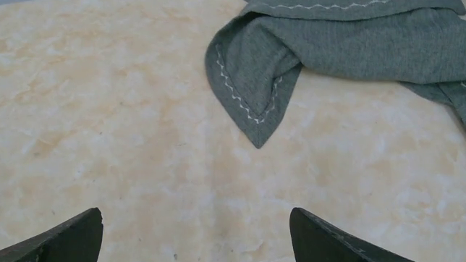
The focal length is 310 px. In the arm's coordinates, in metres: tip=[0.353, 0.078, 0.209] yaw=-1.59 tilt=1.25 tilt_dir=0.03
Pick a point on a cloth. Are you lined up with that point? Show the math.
Cloth: at (399, 39)
Where the gripper would land if it went straight down: (226, 259)
Offset right in the picture ≈ 0.201 m
Offset up in the picture ≈ 0.227 m
Picture right, in the arm's axes = (cos(yaw), sin(yaw)) = (cos(-1.59), sin(-1.59)) = (-0.019, -1.000)
Picture up, in the arm's axes = (-sin(yaw), cos(yaw)) = (1.000, -0.019)
Move = offset right × picture right + offset up × picture up = 0.201 × (-0.019, -1.000) + 0.227 × (1.000, -0.019) = (0.223, -0.205) m
Target = tip + move = (0.353, 0.078) + (0.223, -0.205) = (0.576, -0.127) m
Length of the move = √(0.223² + (-0.205)²) = 0.303 m
Lined up (within 0.02 m)? 0.303 ≥ 0.02, so no
